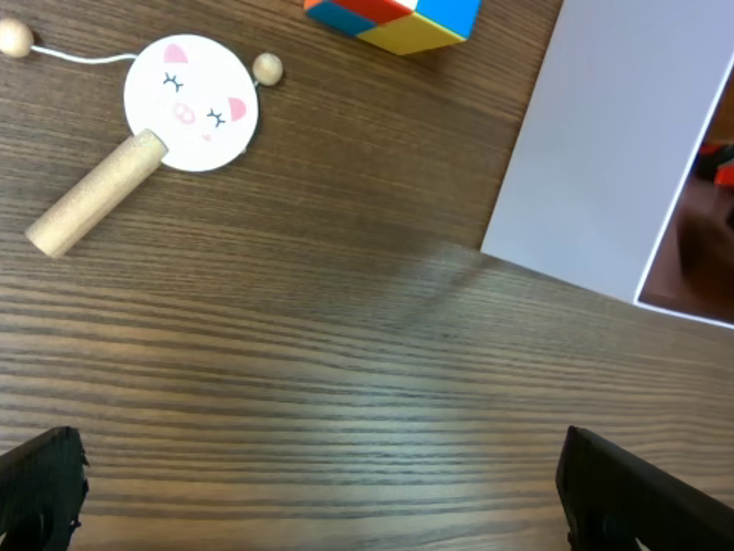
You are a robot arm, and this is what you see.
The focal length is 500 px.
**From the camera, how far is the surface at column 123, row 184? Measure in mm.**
177 mm

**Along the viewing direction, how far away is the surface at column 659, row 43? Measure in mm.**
208 mm

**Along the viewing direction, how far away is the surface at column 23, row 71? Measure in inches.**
6 in

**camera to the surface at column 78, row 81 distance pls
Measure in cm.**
17 cm

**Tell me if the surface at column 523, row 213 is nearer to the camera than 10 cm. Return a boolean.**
false

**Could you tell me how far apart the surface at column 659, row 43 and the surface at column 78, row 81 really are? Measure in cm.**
23 cm

